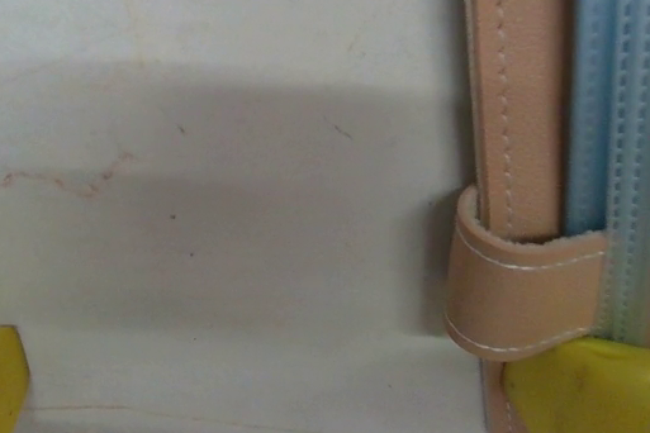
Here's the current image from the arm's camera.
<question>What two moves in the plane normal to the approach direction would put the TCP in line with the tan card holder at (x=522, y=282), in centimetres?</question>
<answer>right by 3.5, up by 2.6</answer>
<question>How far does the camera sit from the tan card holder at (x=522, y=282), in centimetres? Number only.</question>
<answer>7.0</answer>
